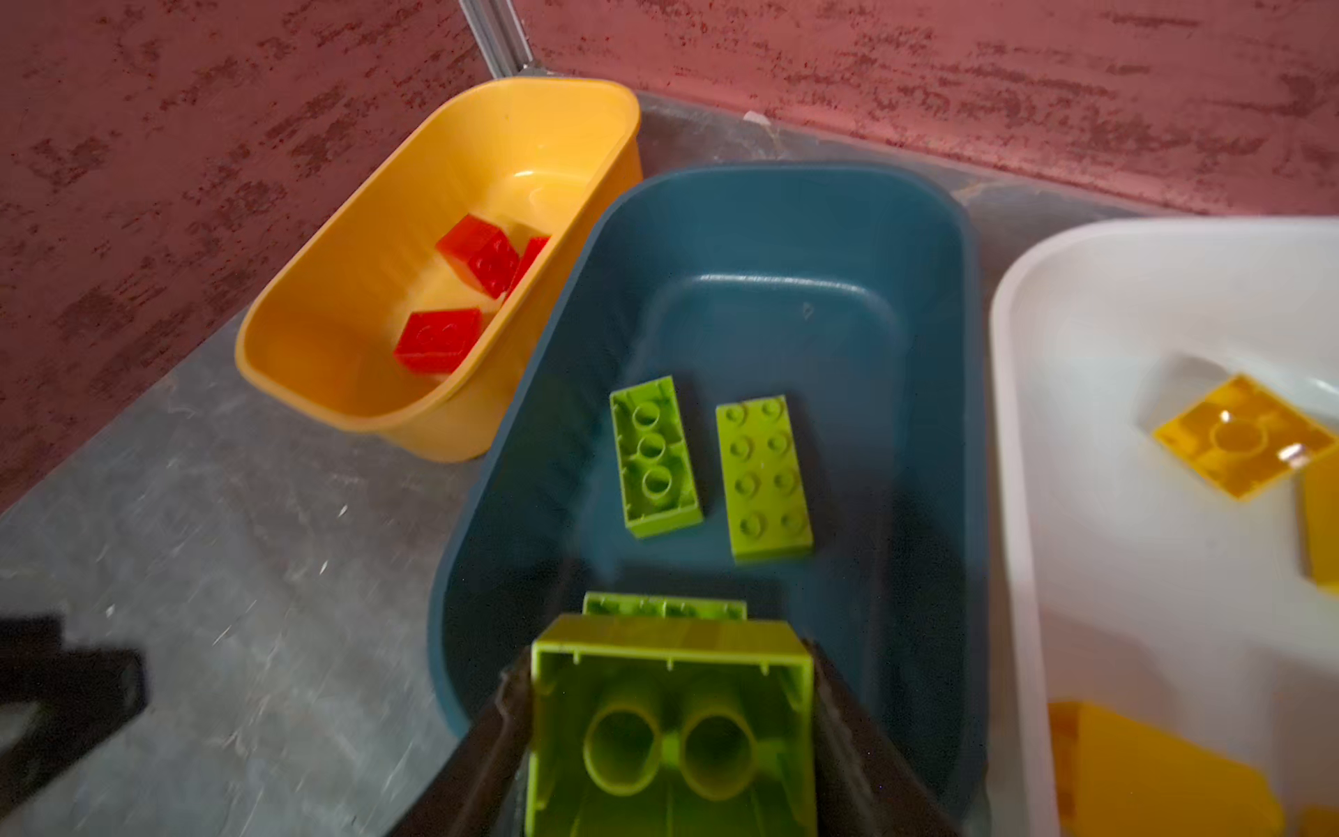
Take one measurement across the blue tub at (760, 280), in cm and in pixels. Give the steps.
True size ≈ 16.3 cm
Opposite edges: (502, 423), (985, 501)
Apparent size = √((985 − 502)² + (501 − 423)²) = 489 px
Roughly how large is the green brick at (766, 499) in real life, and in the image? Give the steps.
True size ≈ 6.5 cm
Opposite edges: (754, 400), (774, 558)
Apparent size = √((774 − 754)² + (558 − 400)²) = 159 px
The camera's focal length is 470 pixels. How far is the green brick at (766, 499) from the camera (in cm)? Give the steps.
Depth = focal length × true size / apparent size = 470 × 6.5 / 159 = 19.2 cm
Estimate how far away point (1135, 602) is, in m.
0.167
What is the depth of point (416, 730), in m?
0.202
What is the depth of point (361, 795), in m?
0.194
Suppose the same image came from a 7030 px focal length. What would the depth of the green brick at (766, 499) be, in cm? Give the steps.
Depth = focal length × true size / apparent size = 7030 × 6.5 / 159 = 287.4 cm
